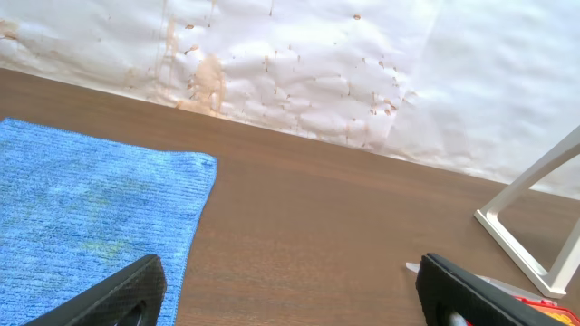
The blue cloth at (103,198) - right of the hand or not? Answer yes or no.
no
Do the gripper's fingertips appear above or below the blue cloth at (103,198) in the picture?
below
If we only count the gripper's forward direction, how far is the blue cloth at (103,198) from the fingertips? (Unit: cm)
19cm
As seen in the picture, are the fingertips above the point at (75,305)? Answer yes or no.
yes
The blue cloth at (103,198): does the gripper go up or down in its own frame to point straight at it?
down
